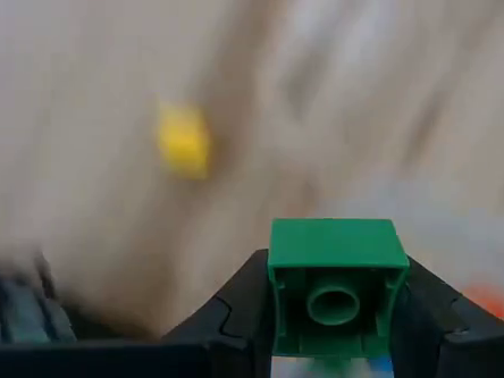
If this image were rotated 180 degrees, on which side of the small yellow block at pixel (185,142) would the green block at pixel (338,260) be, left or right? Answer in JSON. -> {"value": "left"}
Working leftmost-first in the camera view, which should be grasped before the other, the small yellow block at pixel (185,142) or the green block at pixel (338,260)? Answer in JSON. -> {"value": "the small yellow block"}
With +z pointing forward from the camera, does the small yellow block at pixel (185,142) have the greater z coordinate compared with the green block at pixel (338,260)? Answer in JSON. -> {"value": "yes"}
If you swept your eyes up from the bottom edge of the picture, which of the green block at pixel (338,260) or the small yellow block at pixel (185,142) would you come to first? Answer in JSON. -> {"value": "the green block"}
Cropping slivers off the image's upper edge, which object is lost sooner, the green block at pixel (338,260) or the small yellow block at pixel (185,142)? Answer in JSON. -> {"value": "the small yellow block"}
